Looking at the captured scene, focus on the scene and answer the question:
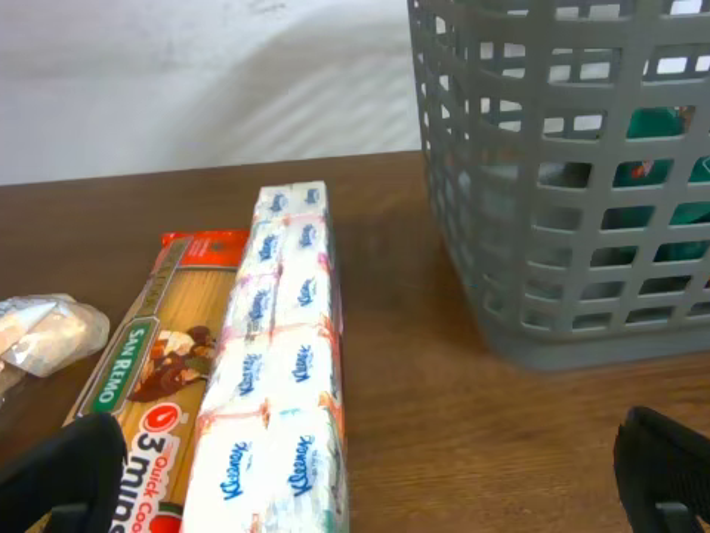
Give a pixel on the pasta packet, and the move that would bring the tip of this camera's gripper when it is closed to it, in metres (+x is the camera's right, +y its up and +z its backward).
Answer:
(153, 387), offset (-0.116, -0.033, -0.176)

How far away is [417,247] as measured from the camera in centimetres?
42.1

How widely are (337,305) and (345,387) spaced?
0.051 meters

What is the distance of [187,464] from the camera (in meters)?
0.231

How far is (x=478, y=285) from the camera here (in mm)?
286

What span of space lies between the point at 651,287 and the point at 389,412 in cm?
16.4

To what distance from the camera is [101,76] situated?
530 millimetres

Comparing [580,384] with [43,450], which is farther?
[580,384]

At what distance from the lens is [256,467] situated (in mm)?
179

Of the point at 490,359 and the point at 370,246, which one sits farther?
the point at 370,246

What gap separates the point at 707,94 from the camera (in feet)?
0.554

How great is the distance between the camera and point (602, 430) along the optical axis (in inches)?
10.08

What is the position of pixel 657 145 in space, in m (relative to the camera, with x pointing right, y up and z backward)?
(0.122, 0.049, -0.185)

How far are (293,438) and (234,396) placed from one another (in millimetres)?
41

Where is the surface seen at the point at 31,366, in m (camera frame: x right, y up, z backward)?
(-0.192, -0.060, -0.297)

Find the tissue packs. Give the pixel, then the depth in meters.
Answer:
[280,369], 0.221 meters

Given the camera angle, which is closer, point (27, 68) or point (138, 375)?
point (138, 375)

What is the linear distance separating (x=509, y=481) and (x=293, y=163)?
0.451 metres

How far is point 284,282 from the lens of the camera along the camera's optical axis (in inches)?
10.91
